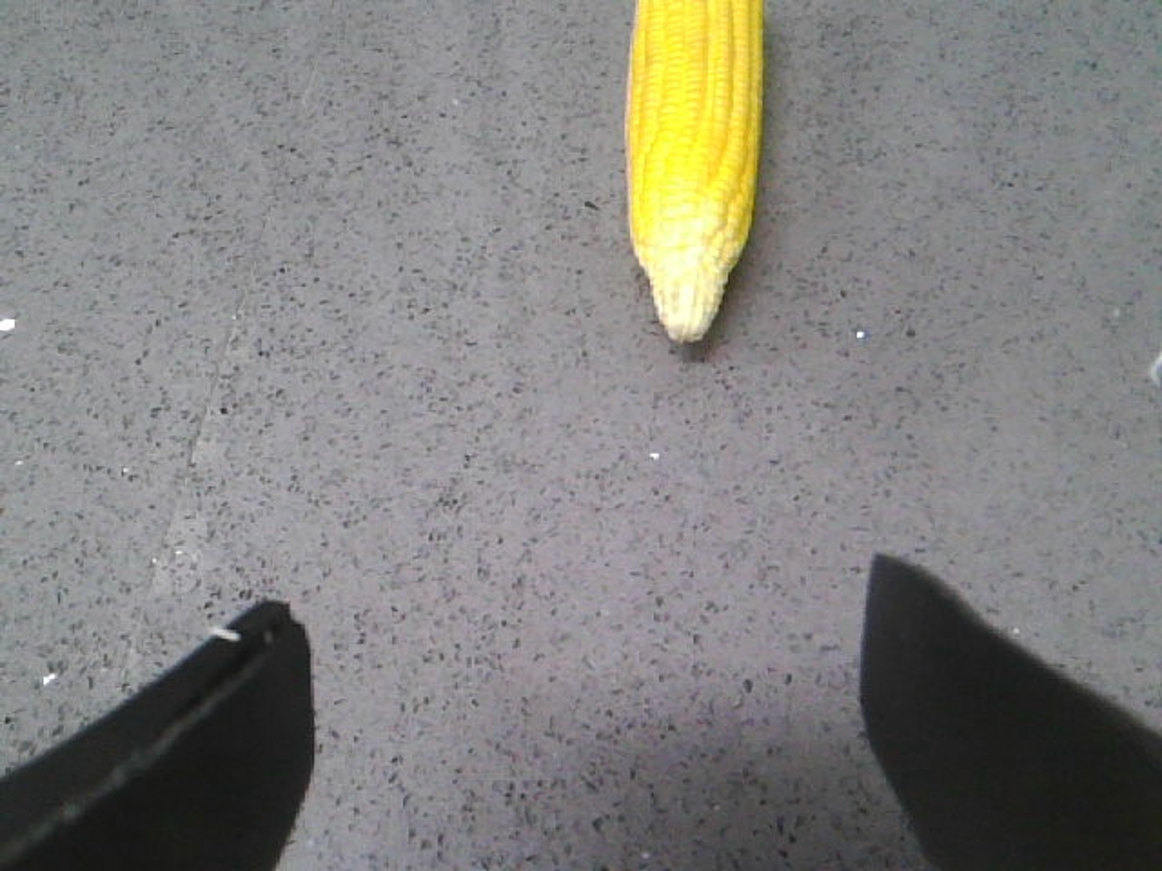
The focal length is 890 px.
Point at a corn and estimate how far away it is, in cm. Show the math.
Location: (696, 58)
Edges: (627, 170), (756, 170)
Apparent size = 756 − 627 = 129 px
True size ≈ 4.5 cm
Distance from the camera = focal length × true size / apparent size = 890 × 4.5 / 129 = 31.0 cm
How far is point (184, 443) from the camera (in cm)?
29.1
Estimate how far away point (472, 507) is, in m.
0.279
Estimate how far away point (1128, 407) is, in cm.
29.7
